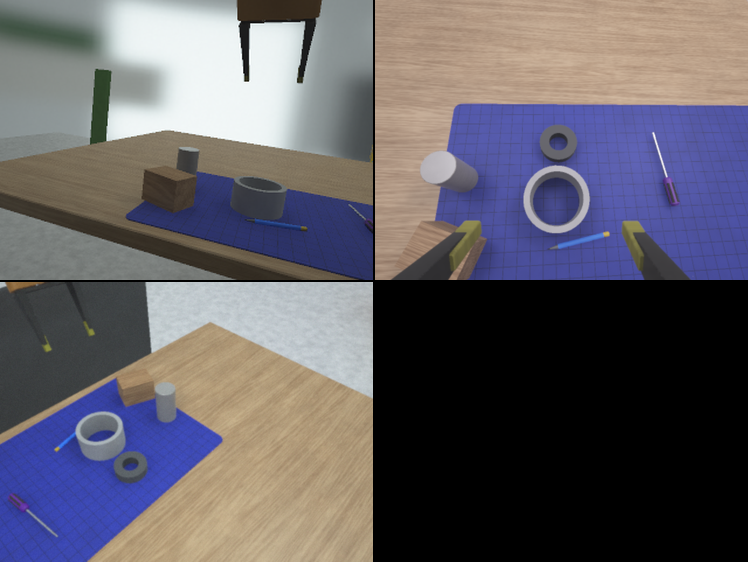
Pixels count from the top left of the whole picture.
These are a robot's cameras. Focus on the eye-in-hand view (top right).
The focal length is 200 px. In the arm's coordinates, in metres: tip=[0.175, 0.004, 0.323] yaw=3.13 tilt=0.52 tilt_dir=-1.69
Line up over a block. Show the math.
Block: pixel (430, 238)
Where the gripper would land: (552, 222)
Error right in the picture ≈ -0.151 m
Error up in the picture ≈ -0.019 m
Picture right, in the arm's axes = (cos(yaw), sin(yaw)) = (cos(3.13), sin(3.13)) = (-1.000, 0.012)
Picture up, in the arm's axes = (-sin(yaw), cos(yaw)) = (-0.012, -1.000)
Move = error right · picture right + error up · picture up = -0.151 · (-1.000, 0.012) + (-0.019) · (-0.012, -1.000) = (0.151, 0.017) m
Goal = tip + move = (0.175, 0.004) + (0.151, 0.017) = (0.326, 0.021) m
Length of the move = √(0.151² + 0.017²) = 0.152 m
Lined up to begin with (within 0.02 m)? 0.152 ≥ 0.02, so no
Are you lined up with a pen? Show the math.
Pen: pixel (580, 240)
Where the gripper would land: (552, 222)
Error right in the picture ≈ 0.043 m
Error up in the picture ≈ -0.024 m
Picture right, in the arm's axes = (cos(yaw), sin(yaw)) = (cos(3.13), sin(3.13)) = (-1.000, 0.012)
Picture up, in the arm's axes = (-sin(yaw), cos(yaw)) = (-0.012, -1.000)
Move = error right · picture right + error up · picture up = 0.043 · (-1.000, 0.012) + (-0.024) · (-0.012, -1.000) = (-0.043, 0.025) m
Goal = tip + move = (0.175, 0.004) + (-0.043, 0.025) = (0.132, 0.029) m
Length of the move = √((-0.043)² + 0.025²) = 0.050 m
Lined up (within 0.02 m)? 0.050 ≥ 0.02, so no
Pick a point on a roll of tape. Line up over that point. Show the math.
Roll of tape: pixel (560, 174)
Where the gripper would land: (552, 222)
Error right in the picture ≈ 0.011 m
Error up in the picture ≈ 0.071 m
Picture right, in the arm's axes = (cos(yaw), sin(yaw)) = (cos(3.13), sin(3.13)) = (-1.000, 0.012)
Picture up, in the arm's axes = (-sin(yaw), cos(yaw)) = (-0.012, -1.000)
Move = error right · picture right + error up · picture up = 0.011 · (-1.000, 0.012) + 0.071 · (-0.012, -1.000) = (-0.012, -0.071) m
Goal = tip + move = (0.175, 0.004) + (-0.012, -0.071) = (0.163, -0.067) m
Length of the move = √((-0.012)² + (-0.071)²) = 0.072 m
Lined up to begin with (within 0.02 m)? 0.072 ≥ 0.02, so no
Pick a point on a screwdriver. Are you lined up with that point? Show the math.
Screwdriver: pixel (667, 181)
Where the gripper would land: (552, 222)
Error right in the picture ≈ 0.192 m
Error up in the picture ≈ 0.065 m
Picture right, in the arm's axes = (cos(yaw), sin(yaw)) = (cos(3.13), sin(3.13)) = (-1.000, 0.012)
Picture up, in the arm's axes = (-sin(yaw), cos(yaw)) = (-0.012, -1.000)
Move = error right · picture right + error up · picture up = 0.192 · (-1.000, 0.012) + 0.065 · (-0.012, -1.000) = (-0.193, -0.063) m
Goal = tip + move = (0.175, 0.004) + (-0.193, -0.063) = (-0.018, -0.059) m
Length of the move = √((-0.193)² + (-0.063)²) = 0.203 m
Lined up (within 0.02 m)? 0.203 ≥ 0.02, so no
